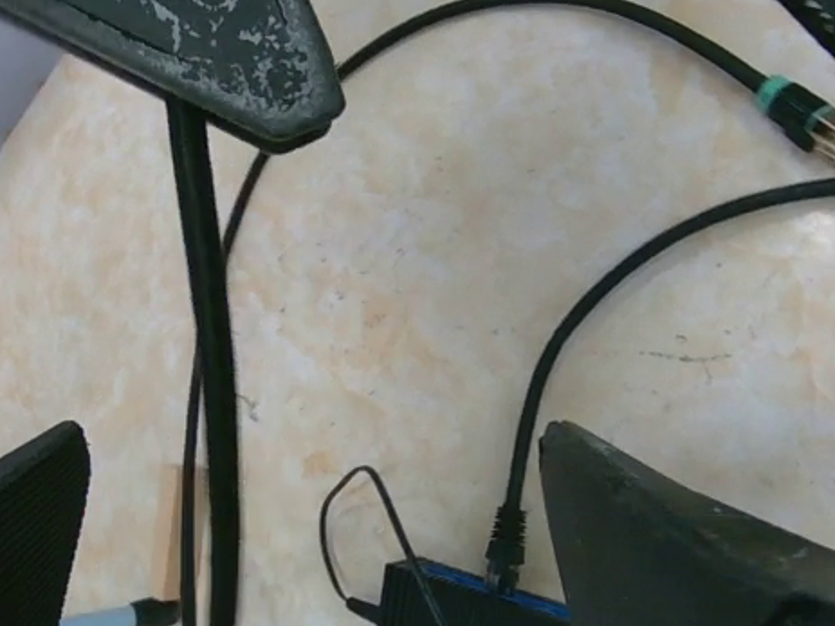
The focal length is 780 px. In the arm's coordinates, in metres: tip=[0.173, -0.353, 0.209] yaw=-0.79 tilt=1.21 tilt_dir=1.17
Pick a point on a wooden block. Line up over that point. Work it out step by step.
Wooden block: pixel (166, 518)
Spot straight below the gripper: (685, 464)
Error right in the image ≈ -0.273 m
Error up in the image ≈ -0.027 m
Image right, in the arm's axes = (cos(yaw), sin(yaw)) = (cos(-0.79), sin(-0.79)) = (0.704, -0.710)
Image up, in the arm's axes = (-sin(yaw), cos(yaw)) = (0.710, 0.704)
Move = error right × image right + error up × image up = -0.273 × (0.704, -0.710) + (-0.027) × (0.710, 0.704) = (-0.211, 0.175) m
Target = tip + move = (0.173, -0.353) + (-0.211, 0.175) = (-0.038, -0.178) m
Length of the move = √((-0.211)² + 0.175²) = 0.274 m
Lined up already (within 0.02 m)? 0.274 ≥ 0.02, so no
